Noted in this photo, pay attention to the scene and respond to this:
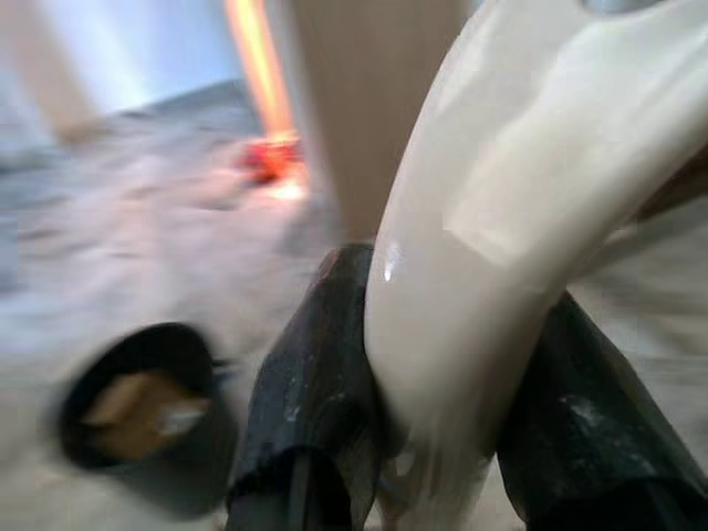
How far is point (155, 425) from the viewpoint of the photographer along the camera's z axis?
877 mm

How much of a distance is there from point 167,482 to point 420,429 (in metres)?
0.90

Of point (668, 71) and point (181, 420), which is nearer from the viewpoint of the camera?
point (668, 71)

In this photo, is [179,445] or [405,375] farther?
[179,445]

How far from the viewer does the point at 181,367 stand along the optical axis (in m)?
0.90

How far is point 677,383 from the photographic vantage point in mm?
841

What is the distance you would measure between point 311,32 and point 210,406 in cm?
79.1

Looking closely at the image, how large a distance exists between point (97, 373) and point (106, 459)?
157mm

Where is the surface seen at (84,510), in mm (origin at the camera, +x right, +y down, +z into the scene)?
(-535, 497, 889)

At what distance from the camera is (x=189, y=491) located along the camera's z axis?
816 millimetres

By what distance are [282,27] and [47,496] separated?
3.692 feet

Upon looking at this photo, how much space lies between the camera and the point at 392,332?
0.06m

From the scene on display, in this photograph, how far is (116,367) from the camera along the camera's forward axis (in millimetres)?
851

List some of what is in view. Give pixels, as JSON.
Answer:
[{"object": "cream handle", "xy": [498, 221]}]

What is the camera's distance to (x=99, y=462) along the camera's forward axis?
2.635ft

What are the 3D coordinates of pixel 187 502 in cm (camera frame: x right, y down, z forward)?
(-30.9, 44.9, 82.7)

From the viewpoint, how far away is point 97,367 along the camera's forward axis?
0.83 meters

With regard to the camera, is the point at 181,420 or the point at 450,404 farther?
the point at 181,420
